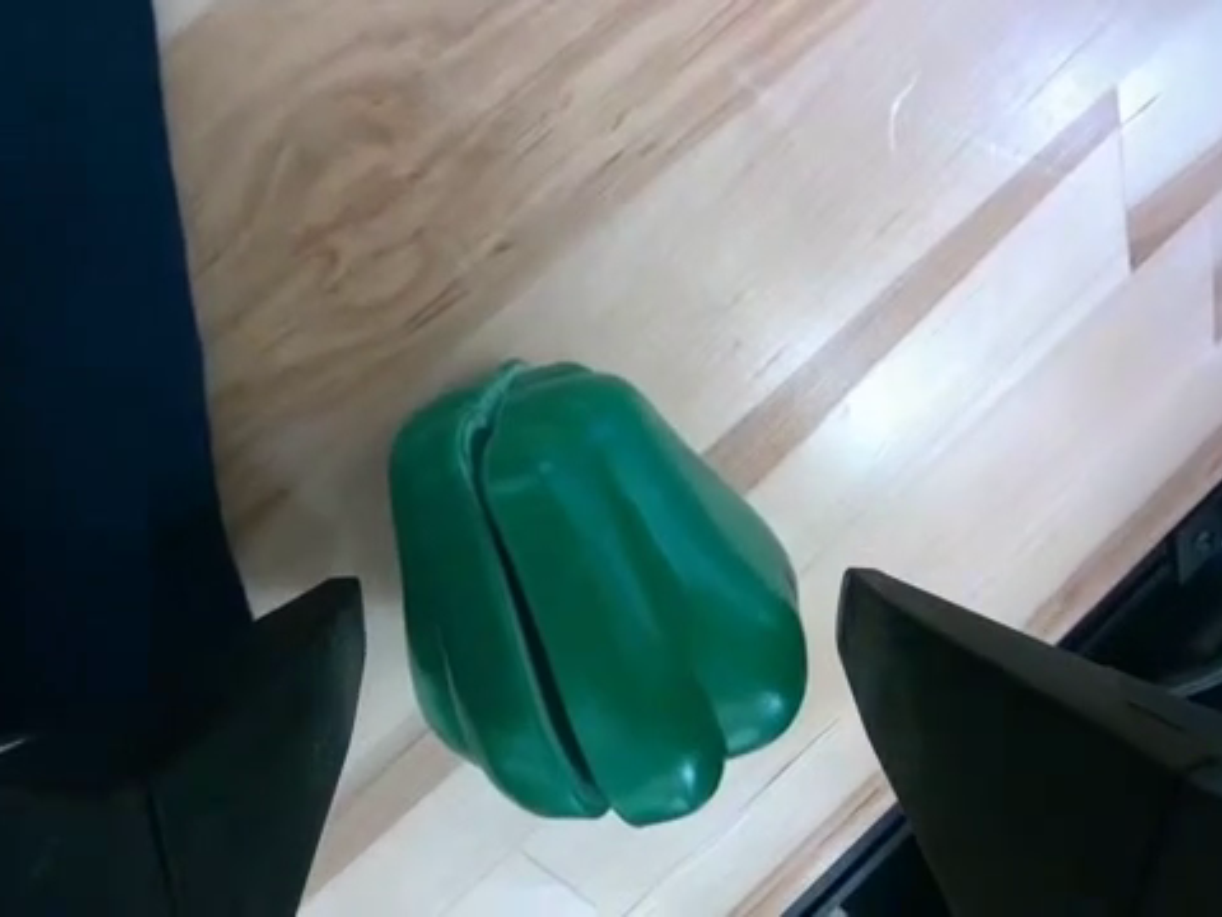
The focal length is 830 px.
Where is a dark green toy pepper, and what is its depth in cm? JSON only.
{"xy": [602, 589], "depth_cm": 8.6}
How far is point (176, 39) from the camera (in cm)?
8.1
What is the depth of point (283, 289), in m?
0.095
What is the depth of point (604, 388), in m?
0.094
